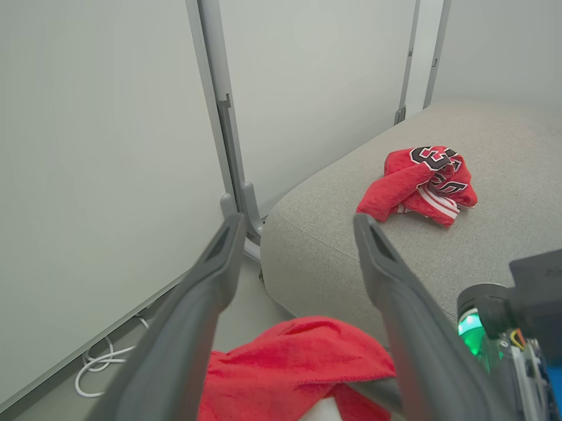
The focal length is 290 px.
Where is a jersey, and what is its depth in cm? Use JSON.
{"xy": [420, 181], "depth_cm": 43.2}
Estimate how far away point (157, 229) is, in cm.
66.3
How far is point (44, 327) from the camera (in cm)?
53.5
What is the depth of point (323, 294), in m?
0.50
